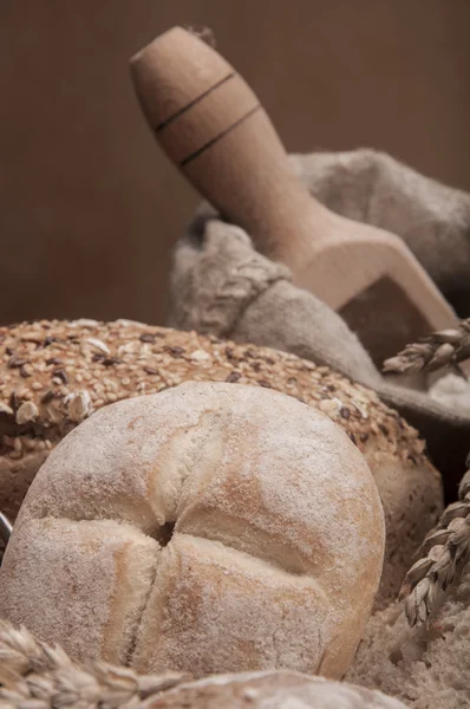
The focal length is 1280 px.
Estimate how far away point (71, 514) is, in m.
0.315
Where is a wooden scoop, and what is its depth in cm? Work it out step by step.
Location: (278, 197)
Opposite edges: (141, 51), (417, 337)
Size in pixels = sqrt((417 - 141)^2 + (337 - 51)^2) = 397 px
Actual size ≈ 14.0 cm
Depth = focal length * actual size / size in pixels = 1280 * 14.0 / 397 = 45.1 cm
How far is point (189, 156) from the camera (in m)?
0.450
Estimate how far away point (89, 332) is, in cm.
38.8
